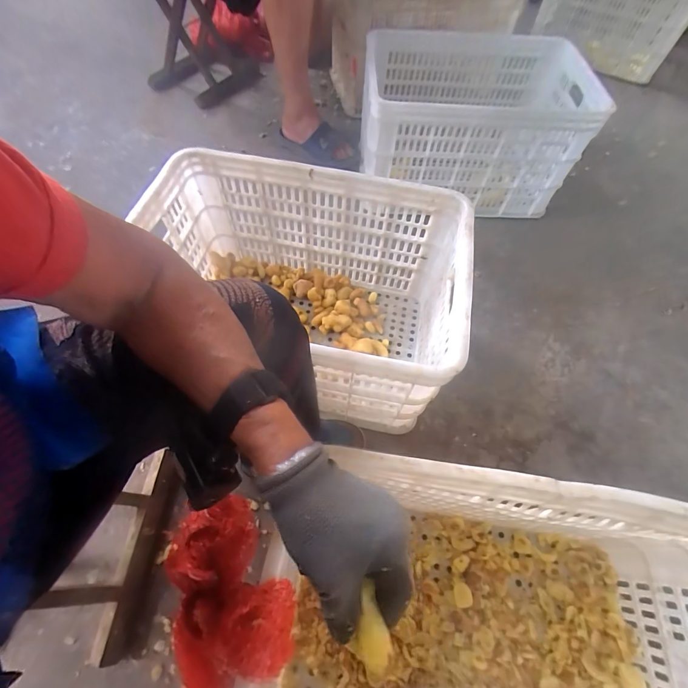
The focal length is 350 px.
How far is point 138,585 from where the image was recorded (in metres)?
0.54

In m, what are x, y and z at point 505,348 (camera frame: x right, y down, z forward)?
(0.359, 0.010, 0.783)

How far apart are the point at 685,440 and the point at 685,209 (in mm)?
728

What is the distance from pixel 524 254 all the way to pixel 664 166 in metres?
0.64

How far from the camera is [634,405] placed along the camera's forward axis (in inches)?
28.45

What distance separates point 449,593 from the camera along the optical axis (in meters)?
0.54

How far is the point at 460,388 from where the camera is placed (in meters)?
0.71

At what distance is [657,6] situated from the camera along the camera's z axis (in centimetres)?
140.5

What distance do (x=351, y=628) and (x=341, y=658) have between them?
0.39 meters

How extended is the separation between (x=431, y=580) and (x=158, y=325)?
55.5 centimetres

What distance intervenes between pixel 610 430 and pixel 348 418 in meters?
0.52

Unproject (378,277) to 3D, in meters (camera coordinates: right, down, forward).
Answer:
(0.079, -0.151, 0.800)

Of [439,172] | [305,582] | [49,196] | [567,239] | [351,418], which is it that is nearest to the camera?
[49,196]

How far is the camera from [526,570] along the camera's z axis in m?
0.56

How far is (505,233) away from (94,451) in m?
1.02

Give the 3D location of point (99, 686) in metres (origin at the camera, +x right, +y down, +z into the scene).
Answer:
(-0.348, 0.486, 0.500)

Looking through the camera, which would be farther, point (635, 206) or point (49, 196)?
point (635, 206)

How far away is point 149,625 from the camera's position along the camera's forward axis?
0.52 m

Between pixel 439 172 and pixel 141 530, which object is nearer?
pixel 141 530

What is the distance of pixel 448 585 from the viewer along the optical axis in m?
0.55

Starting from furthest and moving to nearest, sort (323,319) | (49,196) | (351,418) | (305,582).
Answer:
(323,319) > (351,418) > (305,582) > (49,196)

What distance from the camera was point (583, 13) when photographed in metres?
1.43
